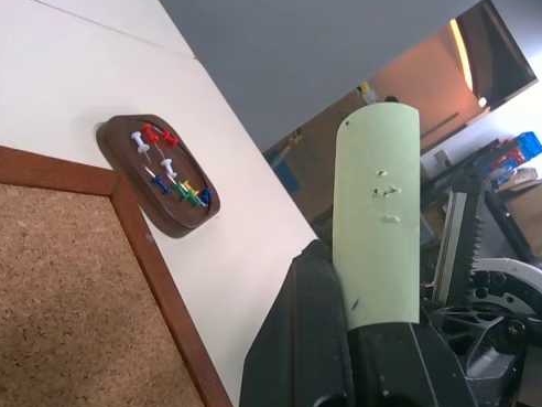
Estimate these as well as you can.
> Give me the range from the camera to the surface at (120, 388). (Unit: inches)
approx. 6.5 in
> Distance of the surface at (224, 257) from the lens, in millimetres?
approx. 325 mm
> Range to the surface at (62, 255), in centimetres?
approx. 17.9 cm
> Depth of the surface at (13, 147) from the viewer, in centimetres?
approx. 20.3 cm
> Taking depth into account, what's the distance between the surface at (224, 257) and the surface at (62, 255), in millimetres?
approx. 156 mm
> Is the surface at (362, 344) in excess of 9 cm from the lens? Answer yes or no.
no
